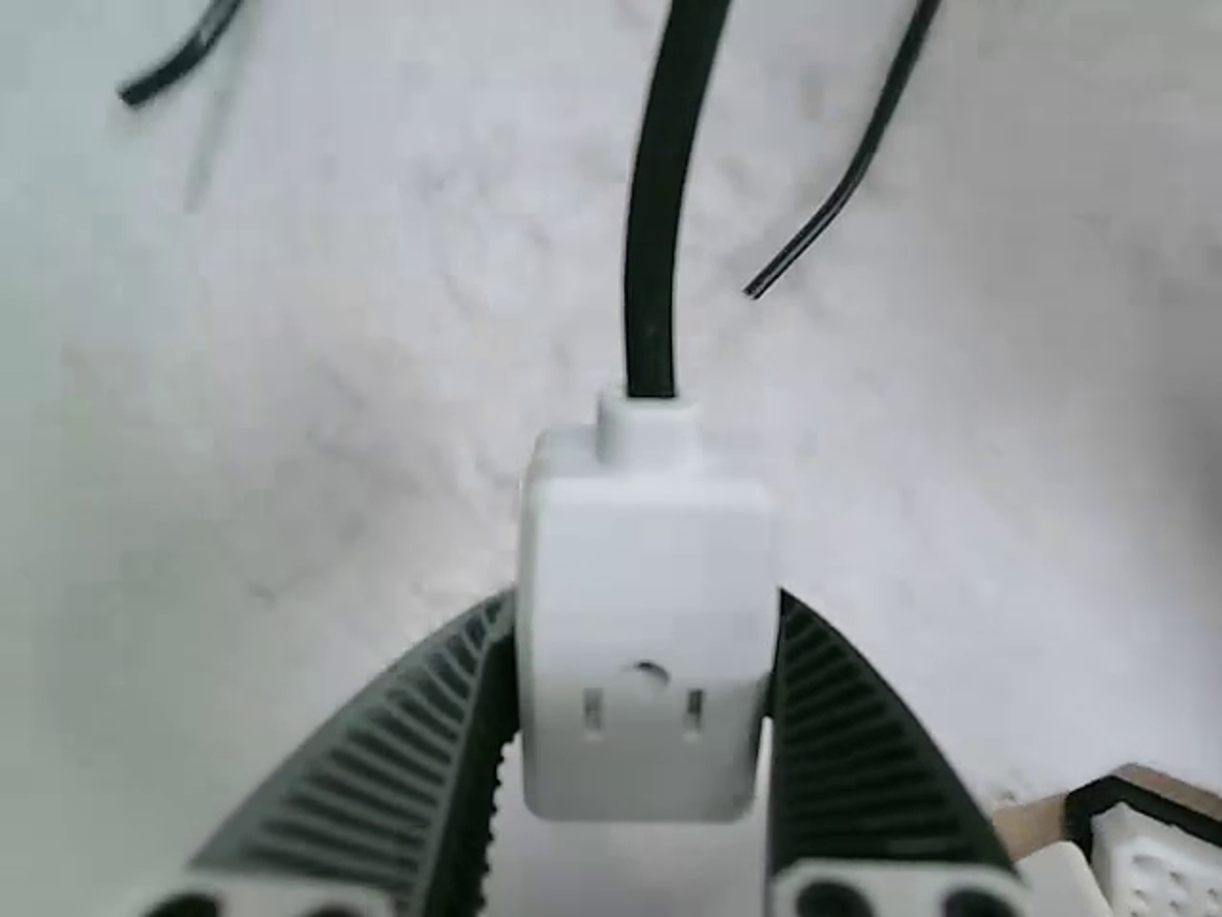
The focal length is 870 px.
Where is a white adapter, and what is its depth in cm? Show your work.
Position in the image: (646, 554)
Edge pixels: (647, 400), (647, 820)
Span in the image = 820 - 400 = 420 px
Actual span ≈ 5.5 cm
Distance from the camera = focal length · actual span / span in the image = 870 · 5.5 / 420 = 11.4 cm
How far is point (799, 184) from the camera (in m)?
0.193
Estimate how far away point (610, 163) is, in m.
0.193
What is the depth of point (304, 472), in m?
0.226
